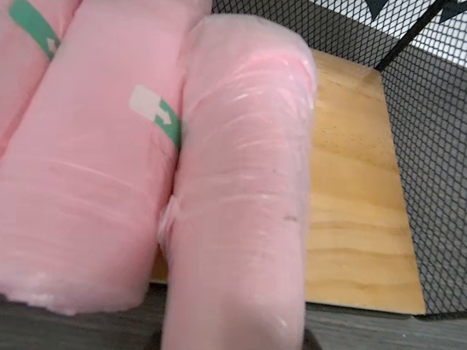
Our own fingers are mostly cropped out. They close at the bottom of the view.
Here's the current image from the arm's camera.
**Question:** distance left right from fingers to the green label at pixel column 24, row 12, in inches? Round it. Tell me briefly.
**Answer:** Close to 3 inches to the left.

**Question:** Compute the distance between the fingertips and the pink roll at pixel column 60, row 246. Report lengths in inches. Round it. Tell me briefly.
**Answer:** My estimate: 2 inches.

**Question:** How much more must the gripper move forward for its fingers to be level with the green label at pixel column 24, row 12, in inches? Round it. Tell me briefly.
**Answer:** 2 inches or so.

